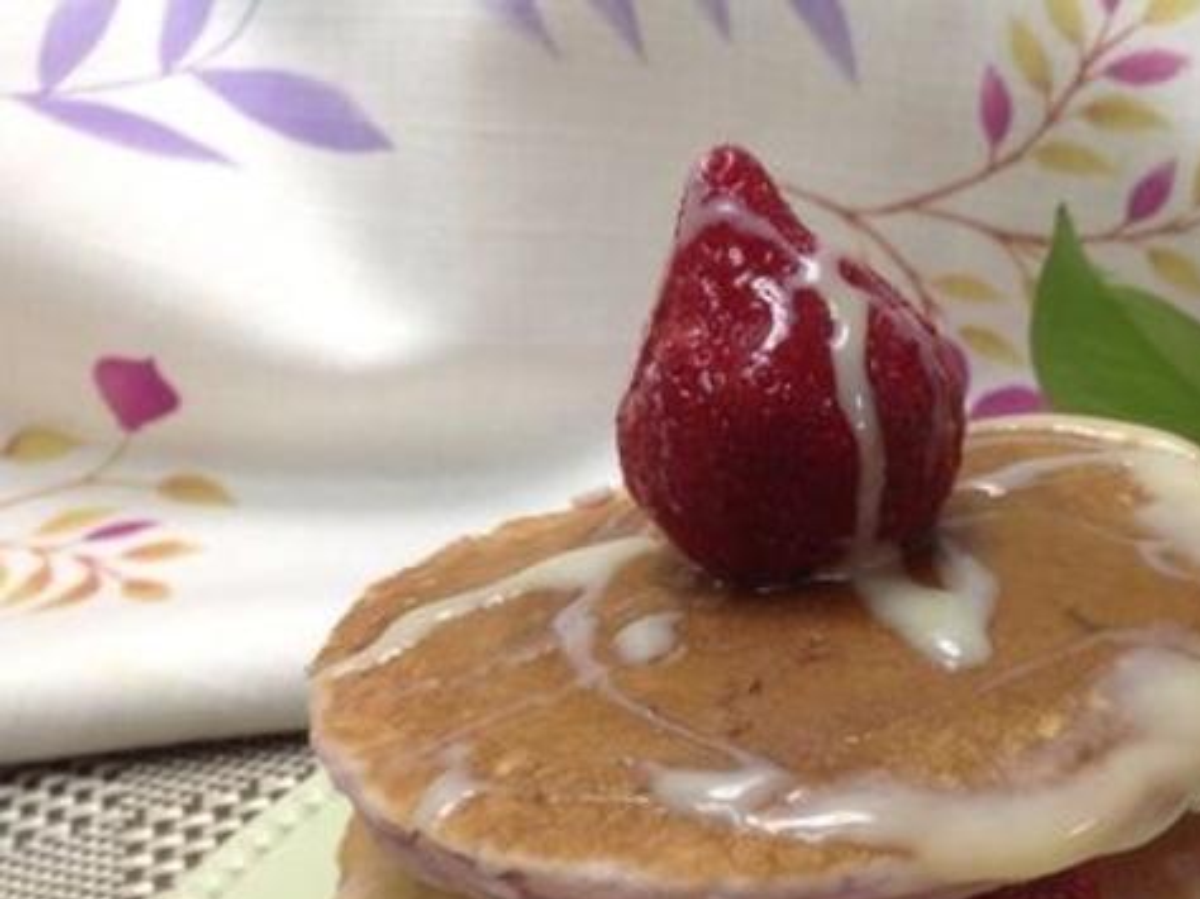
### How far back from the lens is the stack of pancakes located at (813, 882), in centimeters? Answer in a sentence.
It's 36 centimeters away.

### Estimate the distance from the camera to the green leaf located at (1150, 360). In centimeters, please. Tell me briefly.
53 centimeters from the camera.

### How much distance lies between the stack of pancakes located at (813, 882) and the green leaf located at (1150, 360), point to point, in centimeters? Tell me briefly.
approx 19 centimeters

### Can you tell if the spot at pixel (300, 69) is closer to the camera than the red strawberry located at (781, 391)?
no

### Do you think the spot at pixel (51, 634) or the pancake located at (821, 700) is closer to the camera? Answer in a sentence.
That's the pancake located at (821, 700).

